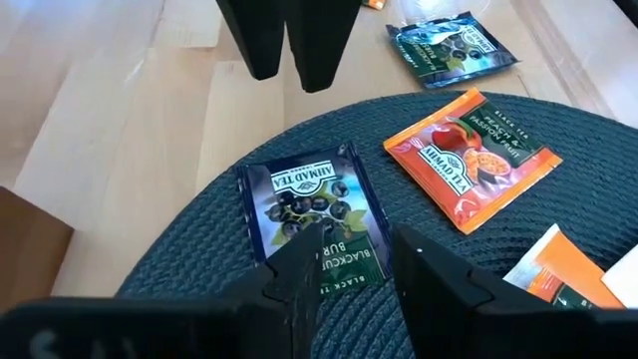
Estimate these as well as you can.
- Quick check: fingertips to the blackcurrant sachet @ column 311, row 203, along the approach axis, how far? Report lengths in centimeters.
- That'd be 5 centimeters.
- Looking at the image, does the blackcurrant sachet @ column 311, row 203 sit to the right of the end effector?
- no
